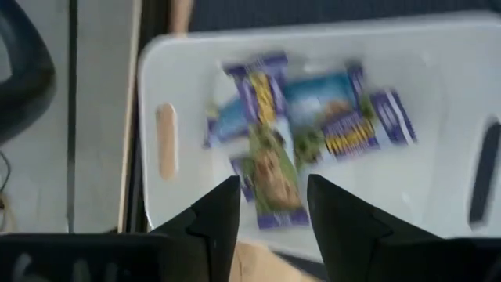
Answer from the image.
- the green-and-purple bar at <270, 176> offset from the fingertips along pointing direction (cm): 7.5
